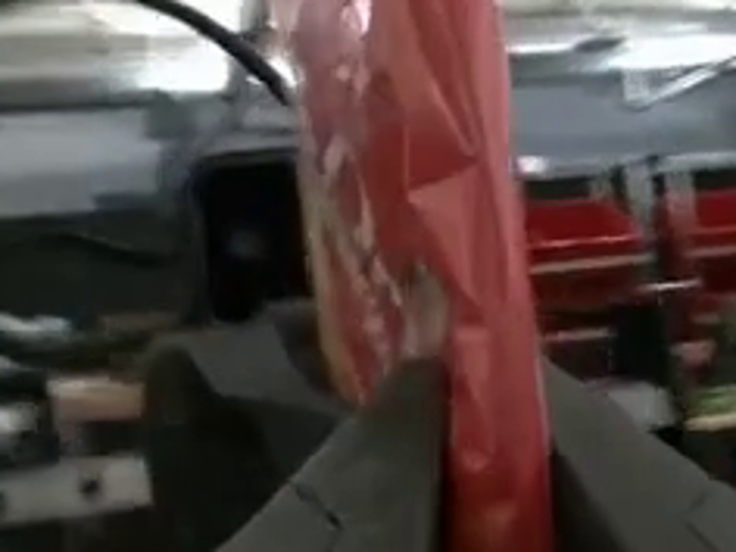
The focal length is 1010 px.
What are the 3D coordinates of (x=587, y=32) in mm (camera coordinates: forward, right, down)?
(5024, 1109, -1231)

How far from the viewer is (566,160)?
4.96 meters

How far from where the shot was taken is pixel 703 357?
3.50m

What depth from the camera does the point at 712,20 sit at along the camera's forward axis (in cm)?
506.8

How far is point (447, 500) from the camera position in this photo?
8.6 cm

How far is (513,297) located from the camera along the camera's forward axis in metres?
0.09

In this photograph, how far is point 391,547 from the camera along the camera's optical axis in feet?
0.21

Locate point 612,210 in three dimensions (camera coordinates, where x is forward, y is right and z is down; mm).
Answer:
(4599, 1119, -303)

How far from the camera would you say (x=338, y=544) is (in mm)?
66

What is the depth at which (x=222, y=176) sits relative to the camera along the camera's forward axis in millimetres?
254

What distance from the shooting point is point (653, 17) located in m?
5.06

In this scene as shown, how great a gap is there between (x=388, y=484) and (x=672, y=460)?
0.074 feet

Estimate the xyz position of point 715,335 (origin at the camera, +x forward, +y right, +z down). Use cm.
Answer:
(359.4, 123.6, 20.8)

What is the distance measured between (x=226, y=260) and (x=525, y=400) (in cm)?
17.6
